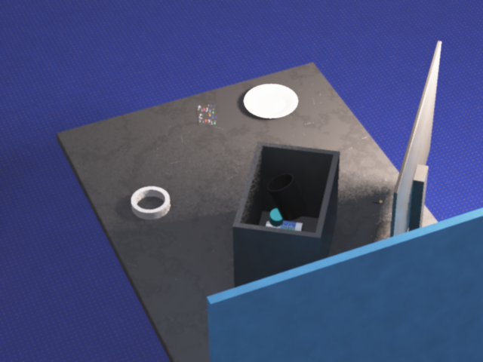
Input: does the camera sit more than 450 centimetres from the cylinder at pixel 275,218
True or false?
Output: False
Input: Tell me how far into the scene the card at pixel 207,115 sits, measured from the camera. Answer in centimeters. Reply in plain English.
Output: The distance from the camera to the card at pixel 207,115 comes out to 369 centimetres.
Input: From where this photo was taken, how far away is the plate at pixel 270,100, in centimeters? Reply in plain English.
Output: Along the camera's viewing axis, the plate at pixel 270,100 is 373 centimetres out.
Input: At what distance from the camera does the surface at 301,173 appear, in centimeters? Reply in plain English.
Output: From the viewpoint of this photo, the surface at 301,173 is 329 centimetres away.
Input: So which is further, the surface at 380,246 or the surface at 333,72? Reply in plain English.
Output: Looking at the surface at 380,246 and the surface at 333,72, the one further back is the surface at 333,72.
